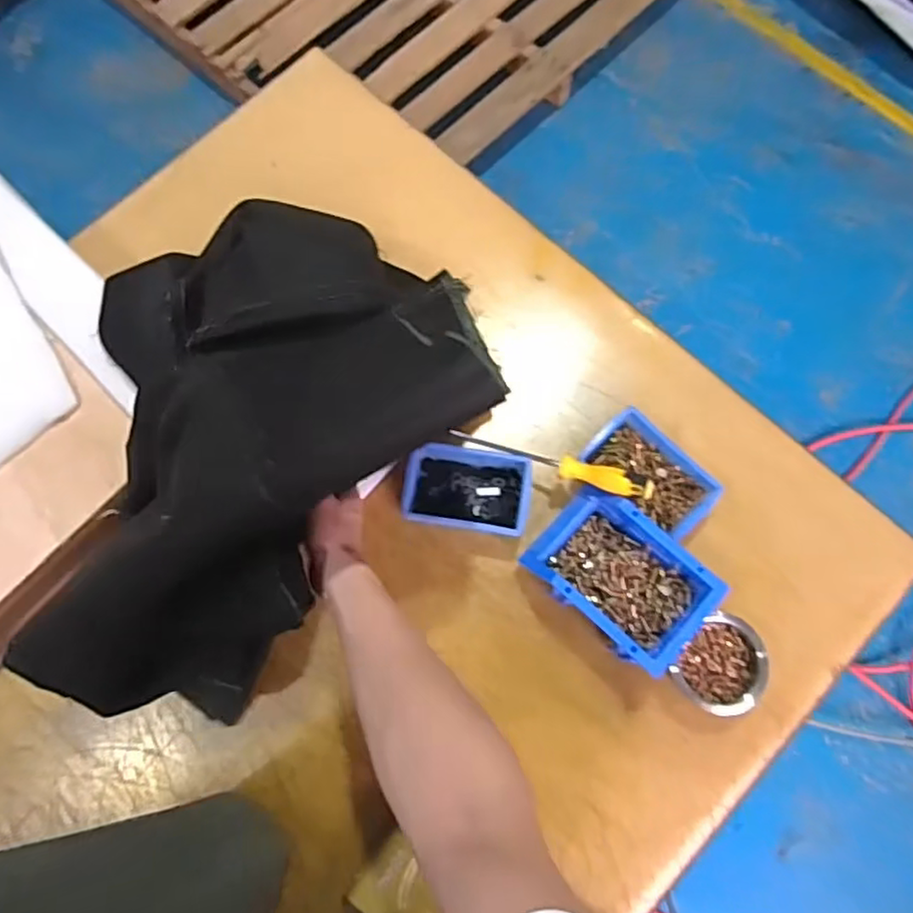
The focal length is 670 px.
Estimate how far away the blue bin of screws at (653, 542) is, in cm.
74.7
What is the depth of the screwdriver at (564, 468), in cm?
77.9
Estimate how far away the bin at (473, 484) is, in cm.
78.0
